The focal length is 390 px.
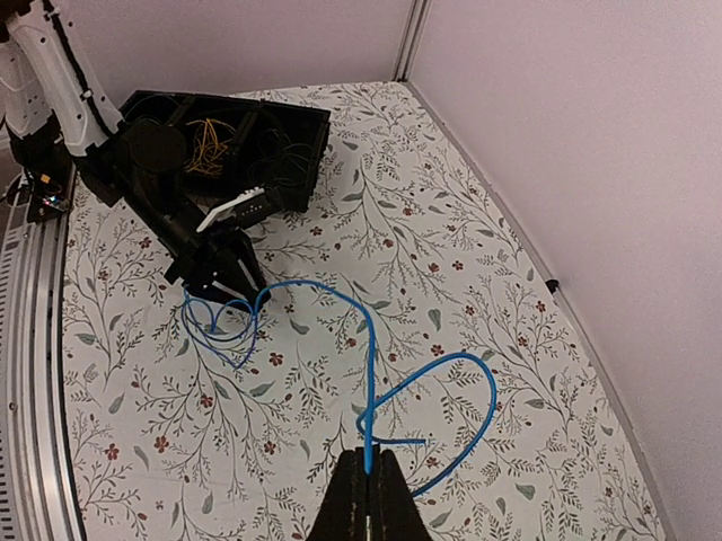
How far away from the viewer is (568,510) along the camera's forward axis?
37.6 centimetres

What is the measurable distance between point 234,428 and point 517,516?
34.7 centimetres

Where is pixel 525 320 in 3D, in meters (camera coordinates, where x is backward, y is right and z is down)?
(-0.524, 0.237, 0.077)

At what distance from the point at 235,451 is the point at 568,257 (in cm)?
54.6

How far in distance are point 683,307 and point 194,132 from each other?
2.463 feet

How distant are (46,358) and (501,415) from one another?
1.922 ft

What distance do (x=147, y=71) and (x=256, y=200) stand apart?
0.55 meters

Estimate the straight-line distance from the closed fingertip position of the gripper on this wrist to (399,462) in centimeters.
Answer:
34.3

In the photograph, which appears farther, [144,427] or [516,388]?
[516,388]

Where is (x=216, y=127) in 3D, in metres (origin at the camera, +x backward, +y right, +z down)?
(-0.584, -0.245, -0.234)

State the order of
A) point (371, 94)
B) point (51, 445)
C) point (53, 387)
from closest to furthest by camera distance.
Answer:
point (51, 445) < point (53, 387) < point (371, 94)

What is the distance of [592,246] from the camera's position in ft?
1.65

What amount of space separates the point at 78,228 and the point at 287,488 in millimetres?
475

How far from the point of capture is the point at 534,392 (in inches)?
18.19

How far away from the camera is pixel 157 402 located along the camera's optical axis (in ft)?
1.24

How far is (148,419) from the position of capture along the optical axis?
0.36m

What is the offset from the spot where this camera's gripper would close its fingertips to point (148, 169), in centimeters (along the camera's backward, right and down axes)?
(-21.4, -19.7, -14.2)

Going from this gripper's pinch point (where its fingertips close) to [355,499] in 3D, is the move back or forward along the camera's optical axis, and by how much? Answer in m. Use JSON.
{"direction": "back", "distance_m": 0.020}

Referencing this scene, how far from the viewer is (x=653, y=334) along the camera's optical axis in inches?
16.56

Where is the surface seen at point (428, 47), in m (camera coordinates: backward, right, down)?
(-0.754, 0.146, -0.490)

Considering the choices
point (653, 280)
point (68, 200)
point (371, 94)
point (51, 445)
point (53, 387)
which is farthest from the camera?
point (371, 94)

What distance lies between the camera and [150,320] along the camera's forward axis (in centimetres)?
42.7

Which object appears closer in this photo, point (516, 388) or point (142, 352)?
point (142, 352)

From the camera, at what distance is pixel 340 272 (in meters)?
0.52

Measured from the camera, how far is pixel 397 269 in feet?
1.75

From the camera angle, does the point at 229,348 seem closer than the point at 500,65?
Yes

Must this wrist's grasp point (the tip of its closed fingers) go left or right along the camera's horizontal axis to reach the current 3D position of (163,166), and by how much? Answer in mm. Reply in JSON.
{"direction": "left", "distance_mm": 186}
